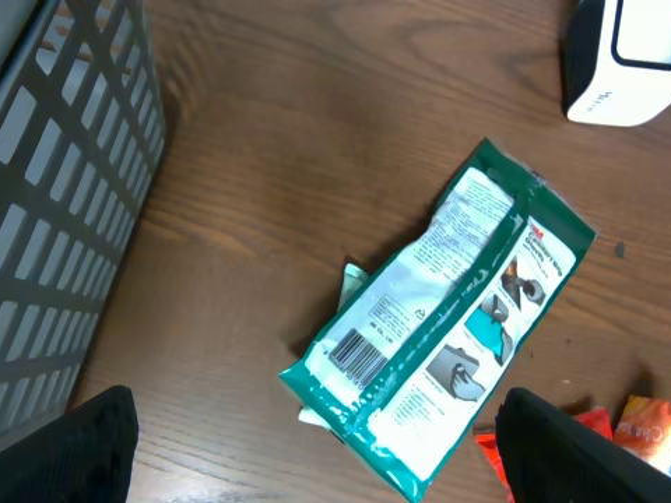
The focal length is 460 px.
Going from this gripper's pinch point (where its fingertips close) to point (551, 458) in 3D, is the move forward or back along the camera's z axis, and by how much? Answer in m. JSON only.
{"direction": "back", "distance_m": 0.019}

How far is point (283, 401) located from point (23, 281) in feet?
0.76

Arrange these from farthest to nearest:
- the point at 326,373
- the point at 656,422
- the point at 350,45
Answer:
1. the point at 350,45
2. the point at 656,422
3. the point at 326,373

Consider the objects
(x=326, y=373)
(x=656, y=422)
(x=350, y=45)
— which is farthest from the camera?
(x=350, y=45)

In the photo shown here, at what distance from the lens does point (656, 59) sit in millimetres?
409

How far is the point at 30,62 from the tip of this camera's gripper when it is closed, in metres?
0.13

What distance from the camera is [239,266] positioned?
384mm

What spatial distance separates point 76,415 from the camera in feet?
0.25

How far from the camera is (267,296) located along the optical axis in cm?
38.3

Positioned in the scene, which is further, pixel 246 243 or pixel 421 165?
pixel 421 165

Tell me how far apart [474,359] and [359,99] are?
0.837 feet

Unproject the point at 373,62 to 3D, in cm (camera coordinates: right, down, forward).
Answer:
(3.7, -18.5, 44.4)

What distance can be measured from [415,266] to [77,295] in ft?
0.79

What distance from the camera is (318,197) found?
0.41 m

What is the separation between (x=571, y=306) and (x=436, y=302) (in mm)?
152

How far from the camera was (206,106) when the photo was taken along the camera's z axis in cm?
40.7

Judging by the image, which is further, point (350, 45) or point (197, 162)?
point (350, 45)

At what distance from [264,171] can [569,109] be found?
303 mm

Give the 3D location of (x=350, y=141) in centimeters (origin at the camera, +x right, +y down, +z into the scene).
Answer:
(1.3, -10.2, 42.3)

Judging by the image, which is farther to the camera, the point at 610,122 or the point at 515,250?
the point at 610,122

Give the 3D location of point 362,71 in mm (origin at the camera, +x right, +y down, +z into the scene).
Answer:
(26, -174, 440)

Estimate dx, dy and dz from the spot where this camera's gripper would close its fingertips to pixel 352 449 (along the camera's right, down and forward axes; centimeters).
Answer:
(1.8, 11.2, 23.9)

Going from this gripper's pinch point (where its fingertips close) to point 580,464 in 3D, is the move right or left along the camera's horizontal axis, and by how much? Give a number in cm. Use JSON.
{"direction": "right", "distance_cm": 4.2}

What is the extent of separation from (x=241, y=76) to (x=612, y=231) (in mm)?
385

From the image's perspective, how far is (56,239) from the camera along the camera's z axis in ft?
0.68

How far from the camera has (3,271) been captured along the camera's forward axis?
166mm

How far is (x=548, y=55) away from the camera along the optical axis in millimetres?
477
